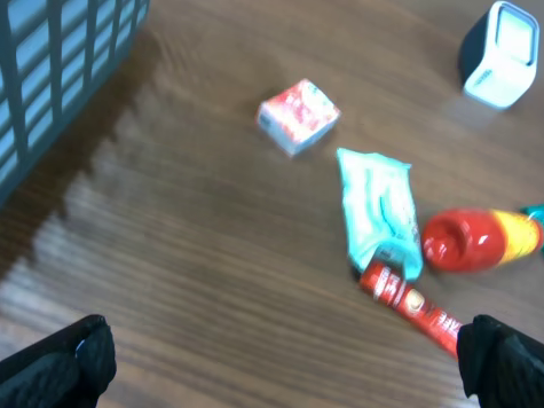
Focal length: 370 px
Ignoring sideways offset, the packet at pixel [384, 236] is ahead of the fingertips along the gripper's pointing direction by 0.19 m.
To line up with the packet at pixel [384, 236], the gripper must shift right.
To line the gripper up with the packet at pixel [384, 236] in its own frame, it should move 0.08 m right and 0.09 m down.
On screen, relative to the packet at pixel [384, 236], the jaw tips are lower.
